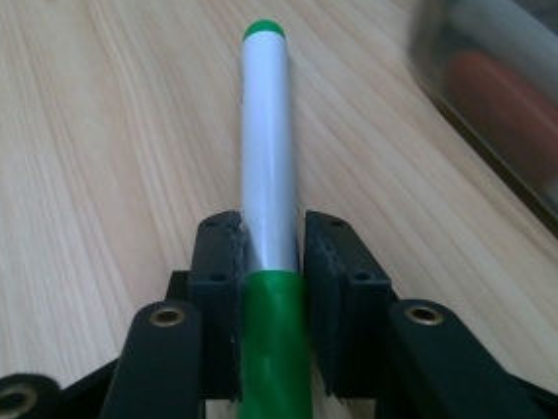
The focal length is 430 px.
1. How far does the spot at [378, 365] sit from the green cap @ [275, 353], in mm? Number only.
18
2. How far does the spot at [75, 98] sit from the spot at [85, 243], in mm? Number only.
54
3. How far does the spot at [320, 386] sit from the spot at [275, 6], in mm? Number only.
138
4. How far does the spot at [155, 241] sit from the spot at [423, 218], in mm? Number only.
76
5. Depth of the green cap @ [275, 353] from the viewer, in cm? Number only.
7.9
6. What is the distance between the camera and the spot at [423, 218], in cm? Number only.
12.6
